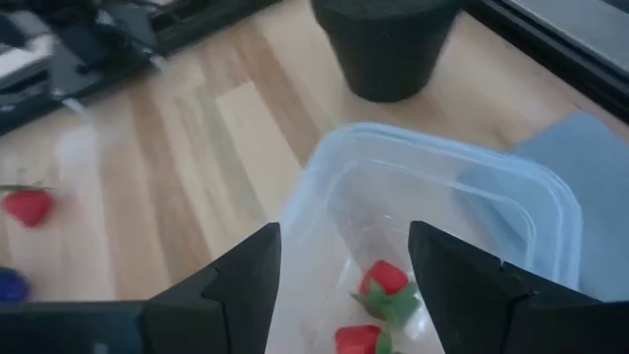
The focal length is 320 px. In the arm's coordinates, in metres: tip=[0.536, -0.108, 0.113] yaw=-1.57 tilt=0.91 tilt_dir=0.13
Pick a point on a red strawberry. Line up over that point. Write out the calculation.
Red strawberry: at (27, 205)
Where the gripper would land: (362, 297)
Error right in the picture ≈ -0.290 m
Error up in the picture ≈ 0.083 m
Picture right, in the arm's axes = (cos(yaw), sin(yaw)) = (cos(-1.57), sin(-1.57)) = (0.001, -1.000)
Picture up, in the arm's axes = (-sin(yaw), cos(yaw)) = (1.000, 0.001)
Move = error right × picture right + error up × picture up = -0.290 × (0.001, -1.000) + 0.083 × (1.000, 0.001) = (0.083, 0.290) m
Target = tip + move = (0.536, -0.108) + (0.083, 0.290) = (0.619, 0.182) m
Length of the move = √(0.083² + 0.290²) = 0.302 m
Lined up before the move (within 0.02 m)? 0.302 ≥ 0.02, so no
